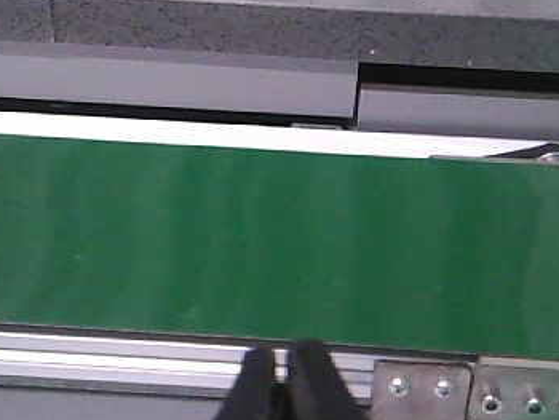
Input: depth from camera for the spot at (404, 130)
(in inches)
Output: 23.8 in from the camera.
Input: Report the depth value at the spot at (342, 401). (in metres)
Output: Estimated at 0.095 m.
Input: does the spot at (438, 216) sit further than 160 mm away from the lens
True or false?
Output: True.
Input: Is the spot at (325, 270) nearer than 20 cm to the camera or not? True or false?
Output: False.
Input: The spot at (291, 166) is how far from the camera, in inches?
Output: Around 15.4 in.
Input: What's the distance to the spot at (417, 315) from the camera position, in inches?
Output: The camera is 11.5 in from the spot at (417, 315).
